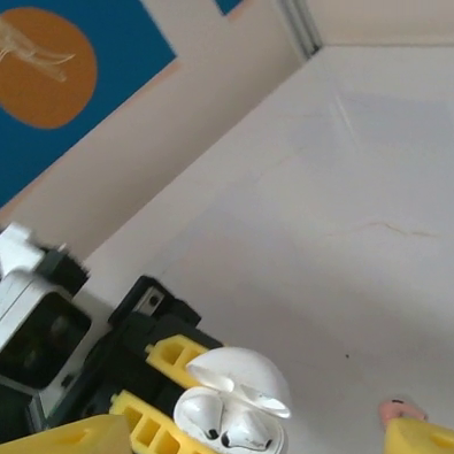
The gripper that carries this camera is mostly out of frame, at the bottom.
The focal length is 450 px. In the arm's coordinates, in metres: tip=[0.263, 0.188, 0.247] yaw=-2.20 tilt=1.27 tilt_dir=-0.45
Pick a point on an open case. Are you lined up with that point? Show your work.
Open case: at (259, 452)
Where the gripper would land if lowered straight down: below the picture
Error right in the picture ≈ -0.040 m
Error up in the picture ≈ 0.031 m
Picture right, in the arm's axes = (cos(yaw), sin(yaw)) = (cos(-2.20), sin(-2.20)) = (-0.589, -0.808)
Picture up, in the arm's axes = (-sin(yaw), cos(yaw)) = (0.808, -0.589)
Move = error right × picture right + error up × picture up = -0.040 × (-0.589, -0.808) + 0.031 × (0.808, -0.589) = (0.049, 0.014) m
Goal = tip + move = (0.263, 0.188) + (0.049, 0.014) = (0.312, 0.202) m
Distance to move = √(0.049² + 0.014²) = 0.051 m
Lined up (within 0.02 m)? 0.051 ≥ 0.02, so no
